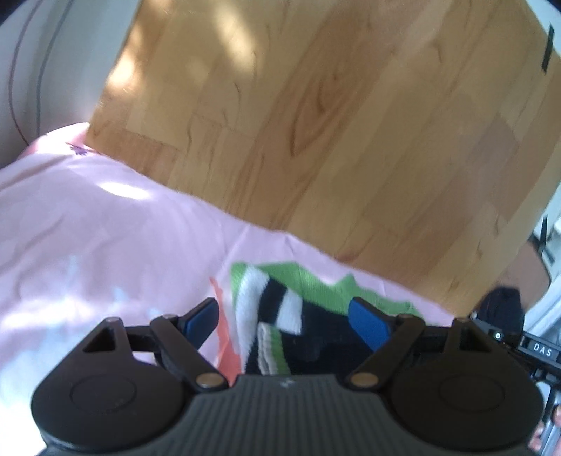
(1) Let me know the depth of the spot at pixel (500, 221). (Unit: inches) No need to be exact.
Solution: It's roughly 13 in from the lens.
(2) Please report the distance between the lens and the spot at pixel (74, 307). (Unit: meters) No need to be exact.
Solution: The camera is 0.13 m from the spot at pixel (74, 307).
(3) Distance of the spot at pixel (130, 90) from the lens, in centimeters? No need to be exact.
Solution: Somewhere near 24 cm.
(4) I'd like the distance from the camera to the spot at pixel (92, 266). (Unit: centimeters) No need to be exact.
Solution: Maybe 16 cm.
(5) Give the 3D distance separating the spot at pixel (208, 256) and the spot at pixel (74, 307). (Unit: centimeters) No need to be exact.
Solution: Just about 14 cm.
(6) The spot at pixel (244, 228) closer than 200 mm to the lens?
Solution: no
